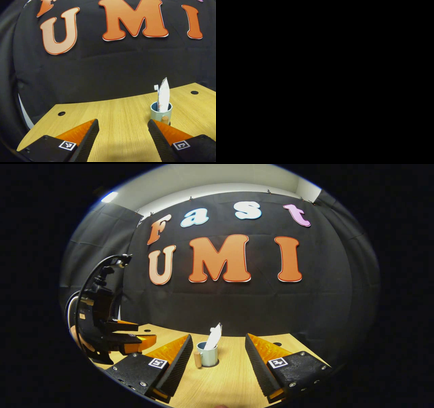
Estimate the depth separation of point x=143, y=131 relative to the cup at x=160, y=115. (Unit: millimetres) The gap is 54 millimeters.
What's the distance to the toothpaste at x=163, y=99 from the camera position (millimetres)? Roughly 290 millimeters.
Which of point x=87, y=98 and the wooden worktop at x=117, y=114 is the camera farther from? Point x=87, y=98.
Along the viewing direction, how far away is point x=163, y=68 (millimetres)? 520 millimeters from the camera.
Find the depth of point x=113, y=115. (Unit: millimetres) 513 millimeters or so.
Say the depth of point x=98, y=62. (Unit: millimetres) It's 529 millimeters away.
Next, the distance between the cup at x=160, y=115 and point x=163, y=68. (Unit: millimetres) It's about 355 millimeters.
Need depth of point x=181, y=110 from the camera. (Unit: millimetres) Depth: 384 millimeters.
